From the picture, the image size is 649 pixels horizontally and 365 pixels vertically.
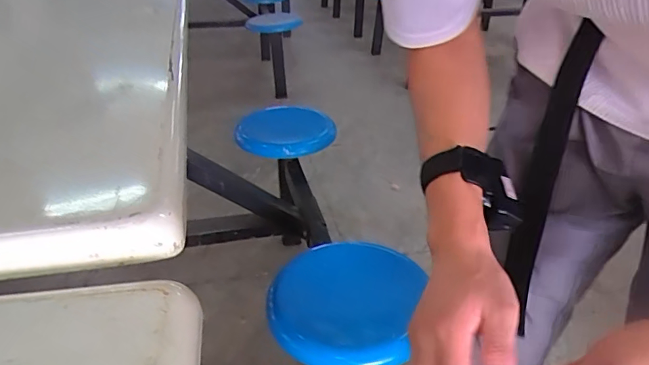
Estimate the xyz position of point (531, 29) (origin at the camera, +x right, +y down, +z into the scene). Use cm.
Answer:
(21.3, -15.8, 50.0)

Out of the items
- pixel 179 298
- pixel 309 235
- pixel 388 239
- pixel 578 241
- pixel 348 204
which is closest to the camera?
pixel 179 298

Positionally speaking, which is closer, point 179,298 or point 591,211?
point 179,298

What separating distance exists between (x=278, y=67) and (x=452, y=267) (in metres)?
2.42

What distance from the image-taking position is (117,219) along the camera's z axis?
1.344ft

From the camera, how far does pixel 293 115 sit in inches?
59.58

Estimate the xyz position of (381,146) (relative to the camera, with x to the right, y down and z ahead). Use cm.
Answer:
(25.5, -16.3, 217.5)

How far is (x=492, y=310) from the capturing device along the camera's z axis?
13.72 inches

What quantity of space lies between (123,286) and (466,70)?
1.191 feet

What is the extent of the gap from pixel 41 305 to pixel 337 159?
1797 mm

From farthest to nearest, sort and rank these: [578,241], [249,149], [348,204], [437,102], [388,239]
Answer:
[348,204] > [388,239] > [249,149] > [578,241] > [437,102]

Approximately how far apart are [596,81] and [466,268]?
8.44 inches

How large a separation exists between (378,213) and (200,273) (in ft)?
2.28

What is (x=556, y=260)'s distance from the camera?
53.5cm

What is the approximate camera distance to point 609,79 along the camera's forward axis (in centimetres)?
43.0

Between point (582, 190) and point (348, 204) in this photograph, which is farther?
point (348, 204)

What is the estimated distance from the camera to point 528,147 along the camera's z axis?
0.49 meters

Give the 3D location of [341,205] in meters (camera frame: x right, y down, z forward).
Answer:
(0.063, 0.085, 1.819)

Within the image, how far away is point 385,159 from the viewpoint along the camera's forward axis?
2.06m

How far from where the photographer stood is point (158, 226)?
41.5 centimetres

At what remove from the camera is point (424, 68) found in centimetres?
48.5

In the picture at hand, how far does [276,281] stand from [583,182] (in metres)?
0.53

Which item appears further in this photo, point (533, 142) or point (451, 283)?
point (533, 142)
